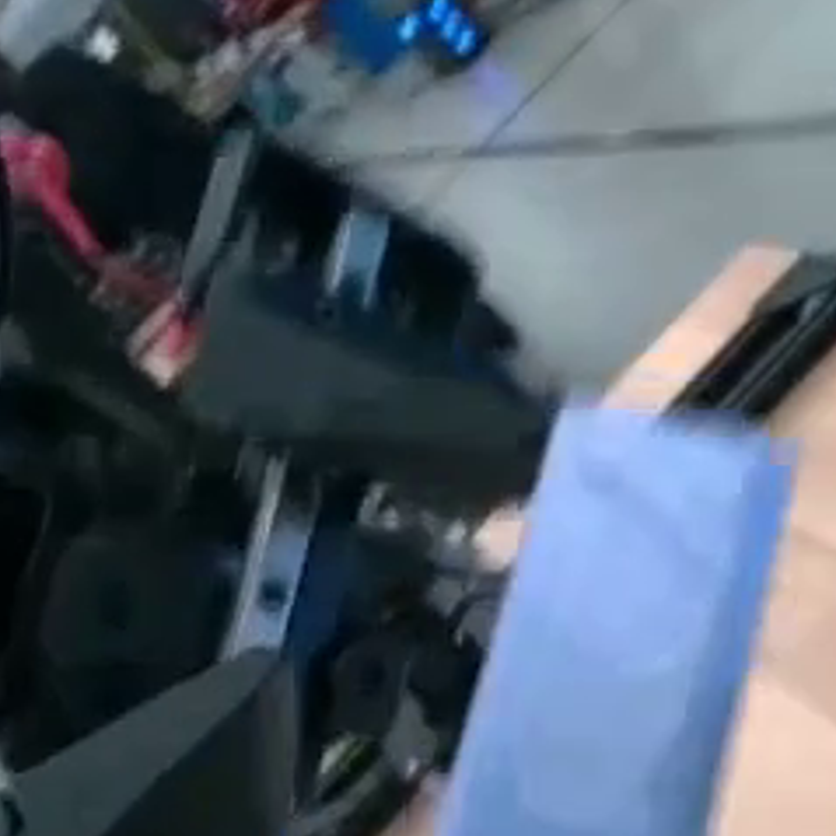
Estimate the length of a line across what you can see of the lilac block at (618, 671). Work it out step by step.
Physical size ≈ 2.8 cm
Edge pixels: (490, 638), (741, 704)
Size in pixels = √((741 - 490)² + (704 - 638)²) = 260 px
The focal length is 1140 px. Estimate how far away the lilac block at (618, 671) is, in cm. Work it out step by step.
Distance = focal length × physical size / size in pixels = 1140 × 2.8 / 260 = 12.3 cm
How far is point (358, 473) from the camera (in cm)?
19.9
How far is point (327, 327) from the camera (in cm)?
19.3
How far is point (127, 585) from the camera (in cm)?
19.3
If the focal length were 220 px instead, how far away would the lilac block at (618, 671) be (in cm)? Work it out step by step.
Distance = focal length × physical size / size in pixels = 220 × 2.8 / 260 = 2.4 cm
